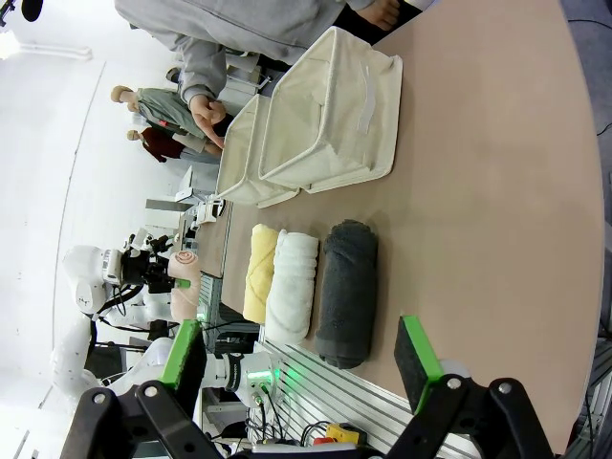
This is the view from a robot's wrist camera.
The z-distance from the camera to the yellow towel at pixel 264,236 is 786 mm.
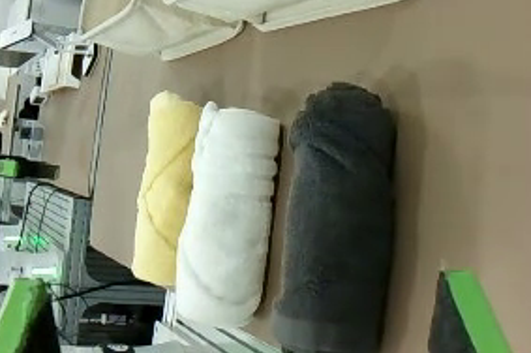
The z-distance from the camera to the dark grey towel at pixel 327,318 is 461 mm.
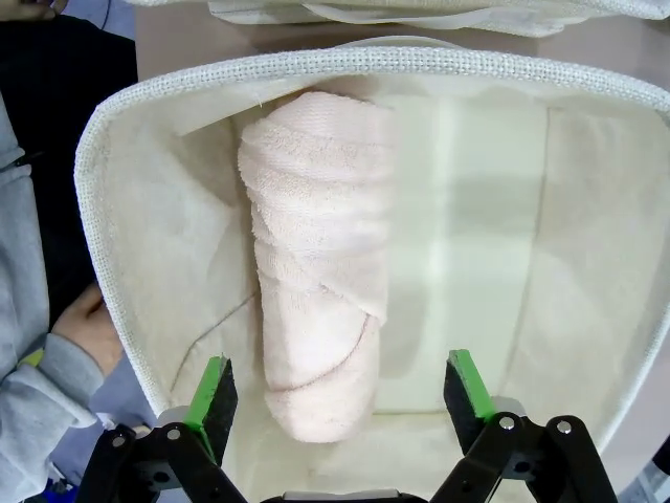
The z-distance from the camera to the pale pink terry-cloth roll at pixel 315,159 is 158 mm.
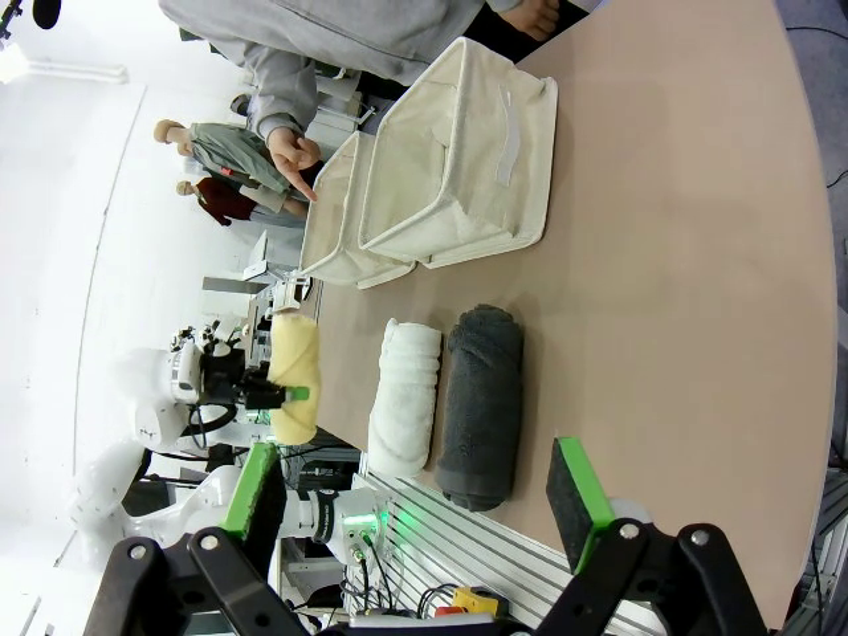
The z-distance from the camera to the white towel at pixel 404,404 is 624 mm.
